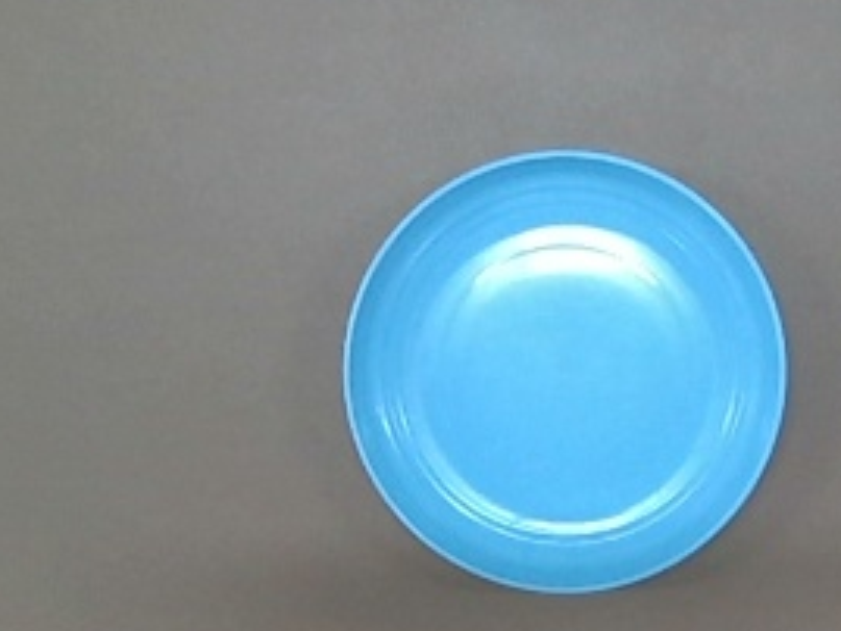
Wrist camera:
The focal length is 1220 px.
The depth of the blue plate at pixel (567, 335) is 556 mm.
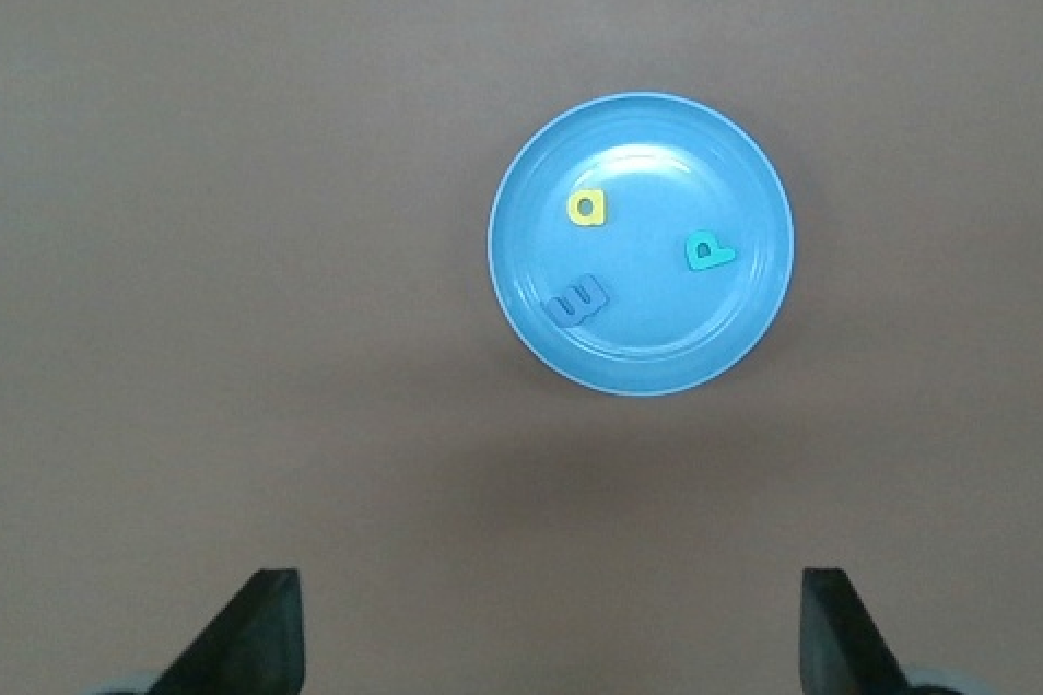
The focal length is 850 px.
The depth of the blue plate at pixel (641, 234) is 565 mm.
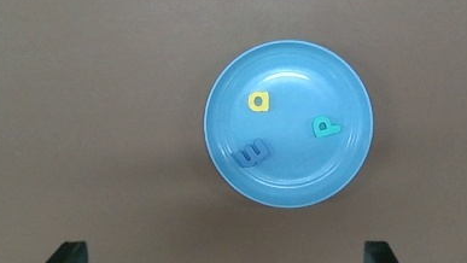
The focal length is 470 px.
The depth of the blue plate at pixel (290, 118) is 565 mm.
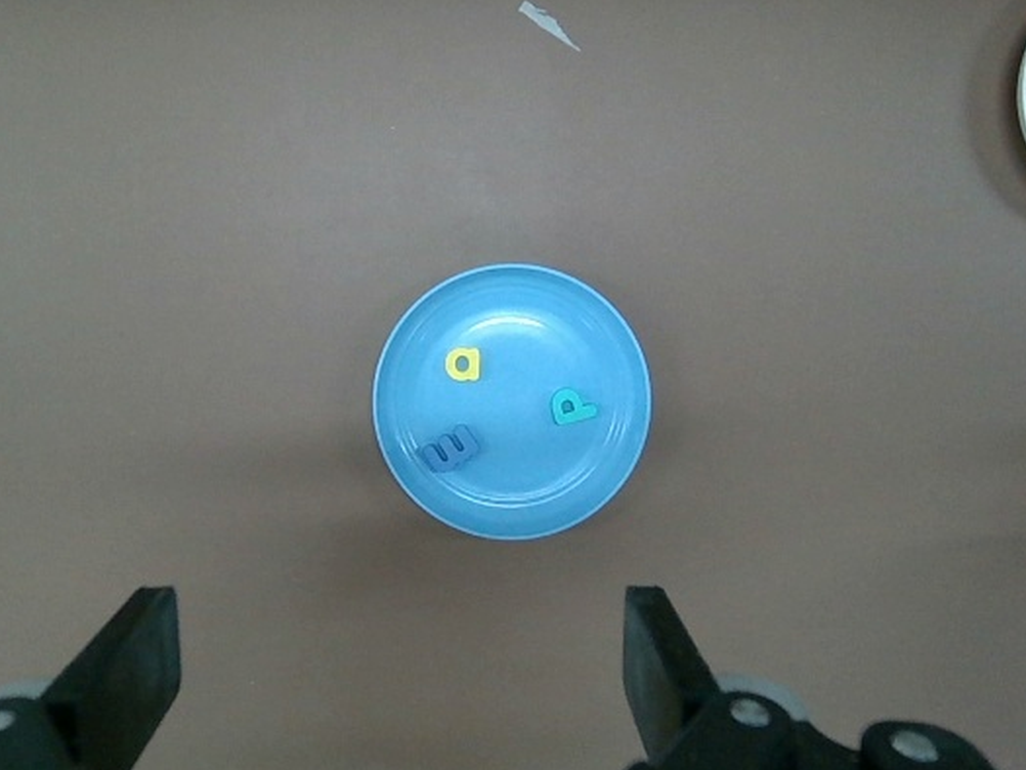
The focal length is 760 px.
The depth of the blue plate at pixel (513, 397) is 556 mm.
